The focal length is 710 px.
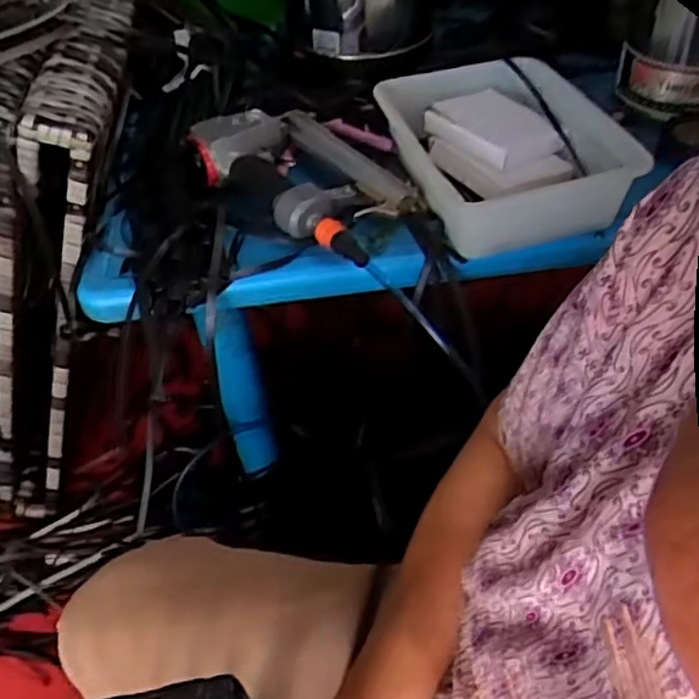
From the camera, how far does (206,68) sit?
933 mm

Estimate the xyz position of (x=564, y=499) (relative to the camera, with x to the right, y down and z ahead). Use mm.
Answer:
(90, 63, 300)

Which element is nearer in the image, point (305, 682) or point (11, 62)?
point (305, 682)

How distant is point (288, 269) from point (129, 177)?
0.261 metres

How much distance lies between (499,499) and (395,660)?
115 millimetres

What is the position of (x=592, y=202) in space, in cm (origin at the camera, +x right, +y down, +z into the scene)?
(23.2, -14.0, 68.2)

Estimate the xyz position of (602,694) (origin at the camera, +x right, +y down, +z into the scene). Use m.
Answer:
(0.090, 0.123, 0.254)

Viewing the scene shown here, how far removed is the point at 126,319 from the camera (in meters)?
0.728

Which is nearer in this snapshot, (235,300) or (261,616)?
(261,616)

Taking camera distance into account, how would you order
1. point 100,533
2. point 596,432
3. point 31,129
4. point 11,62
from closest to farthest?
point 596,432 → point 31,129 → point 11,62 → point 100,533

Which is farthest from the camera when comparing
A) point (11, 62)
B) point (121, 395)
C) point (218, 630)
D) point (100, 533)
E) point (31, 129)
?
point (121, 395)

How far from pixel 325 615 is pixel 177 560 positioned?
0.125 meters

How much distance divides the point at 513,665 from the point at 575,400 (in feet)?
0.395

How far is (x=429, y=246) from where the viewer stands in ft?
2.370

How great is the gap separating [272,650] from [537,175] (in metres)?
0.530

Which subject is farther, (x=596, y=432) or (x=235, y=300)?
(x=235, y=300)

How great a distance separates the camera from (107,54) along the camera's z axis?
72.4 cm

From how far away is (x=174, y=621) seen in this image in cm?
51.1

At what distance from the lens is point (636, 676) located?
0.787 feet

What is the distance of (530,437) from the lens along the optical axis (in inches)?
15.82

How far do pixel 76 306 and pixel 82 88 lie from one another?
0.696 ft

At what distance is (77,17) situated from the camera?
73.6 cm

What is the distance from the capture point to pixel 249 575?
55.4cm
